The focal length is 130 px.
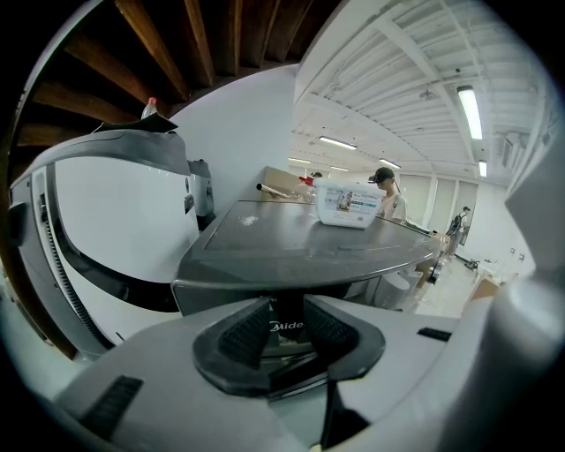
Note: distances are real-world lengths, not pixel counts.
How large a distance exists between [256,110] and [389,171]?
1.493 m

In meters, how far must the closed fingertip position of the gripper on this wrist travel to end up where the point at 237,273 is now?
0.051

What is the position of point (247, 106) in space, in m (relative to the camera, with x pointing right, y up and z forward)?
(-0.381, 1.272, 1.098)

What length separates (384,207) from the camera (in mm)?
1081

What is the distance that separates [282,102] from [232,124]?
0.648m

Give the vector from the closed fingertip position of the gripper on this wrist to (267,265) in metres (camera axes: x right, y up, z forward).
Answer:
(-0.025, 0.015, 0.019)

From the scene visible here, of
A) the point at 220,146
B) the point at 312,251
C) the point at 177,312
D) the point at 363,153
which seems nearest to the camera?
the point at 312,251

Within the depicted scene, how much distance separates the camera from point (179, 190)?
0.320 m

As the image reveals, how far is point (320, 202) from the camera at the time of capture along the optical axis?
276mm

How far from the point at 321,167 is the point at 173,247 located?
5.371 metres

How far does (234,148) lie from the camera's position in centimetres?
122.2

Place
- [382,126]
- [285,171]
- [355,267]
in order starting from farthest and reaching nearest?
[382,126], [285,171], [355,267]

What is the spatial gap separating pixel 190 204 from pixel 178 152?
181 millimetres

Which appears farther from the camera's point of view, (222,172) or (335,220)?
(222,172)

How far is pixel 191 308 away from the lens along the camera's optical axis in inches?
3.69

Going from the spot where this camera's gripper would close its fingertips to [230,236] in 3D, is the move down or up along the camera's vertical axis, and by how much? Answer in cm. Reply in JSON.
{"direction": "up", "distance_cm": 3.9}

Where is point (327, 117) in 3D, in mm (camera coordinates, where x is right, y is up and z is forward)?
(945, 2323, 2301)

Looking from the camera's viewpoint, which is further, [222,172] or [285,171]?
[285,171]

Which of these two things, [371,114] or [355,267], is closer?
[355,267]

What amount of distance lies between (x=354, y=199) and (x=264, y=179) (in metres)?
1.250

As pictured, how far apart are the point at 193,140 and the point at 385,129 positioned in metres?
3.598

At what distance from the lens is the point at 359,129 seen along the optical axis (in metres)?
2.471

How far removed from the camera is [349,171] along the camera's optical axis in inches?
197.18

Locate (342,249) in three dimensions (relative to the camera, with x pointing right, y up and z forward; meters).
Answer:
(0.083, -0.032, 0.175)

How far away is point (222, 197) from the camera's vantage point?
4.383 feet

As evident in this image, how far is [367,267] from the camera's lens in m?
0.131

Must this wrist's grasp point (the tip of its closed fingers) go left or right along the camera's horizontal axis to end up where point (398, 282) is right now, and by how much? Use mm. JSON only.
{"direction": "right", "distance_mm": 145}
